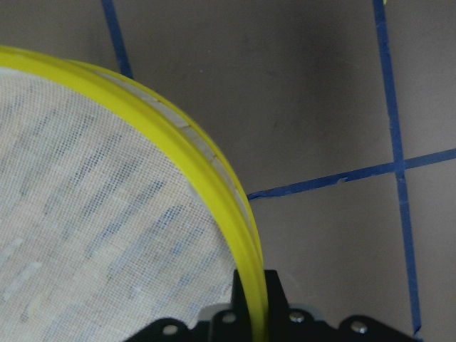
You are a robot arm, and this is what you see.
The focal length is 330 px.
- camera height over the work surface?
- 319 millimetres.
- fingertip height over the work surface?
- 174 millimetres.
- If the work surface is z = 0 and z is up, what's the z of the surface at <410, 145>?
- 0 millimetres.
